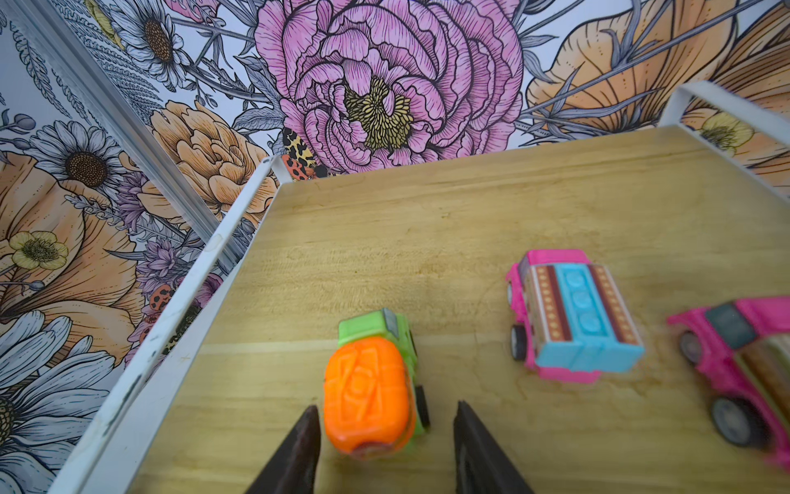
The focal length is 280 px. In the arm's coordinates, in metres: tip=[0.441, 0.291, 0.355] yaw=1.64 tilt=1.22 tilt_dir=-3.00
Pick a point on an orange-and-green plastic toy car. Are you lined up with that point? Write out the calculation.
Orange-and-green plastic toy car: at (374, 402)
Where the gripper would land if lowered vertically: (384, 419)
Error right in the image ≈ 0.002 m
Error up in the image ≈ -0.002 m
Image right, in the arm's axes = (cos(yaw), sin(yaw)) = (cos(1.64), sin(1.64)) = (-0.069, 0.998)
Image up, in the arm's axes = (-sin(yaw), cos(yaw)) = (-0.998, -0.069)
Move = error right × image right + error up × image up = 0.002 × (-0.069, 0.998) + (-0.002) × (-0.998, -0.069) = (0.002, 0.002) m
Goal = tip + move = (0.441, 0.291) + (0.002, 0.002) = (0.443, 0.293) m
Distance to move = √(0.002² + 0.002²) = 0.003 m
Lined up (within 0.02 m)? 0.003 < 0.02, so yes
